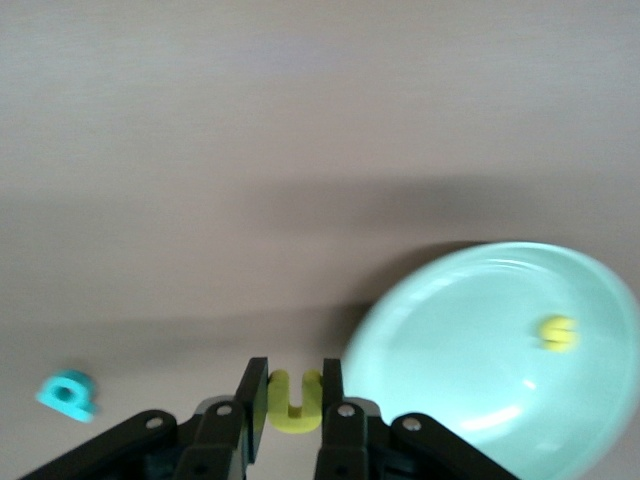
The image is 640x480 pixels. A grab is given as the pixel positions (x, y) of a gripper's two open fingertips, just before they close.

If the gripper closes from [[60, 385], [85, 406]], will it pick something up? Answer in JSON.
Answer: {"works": false, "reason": "too_narrow"}

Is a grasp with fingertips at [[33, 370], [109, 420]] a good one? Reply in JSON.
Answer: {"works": true}

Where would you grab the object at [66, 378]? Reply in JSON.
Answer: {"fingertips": [[56, 416], [96, 366]]}

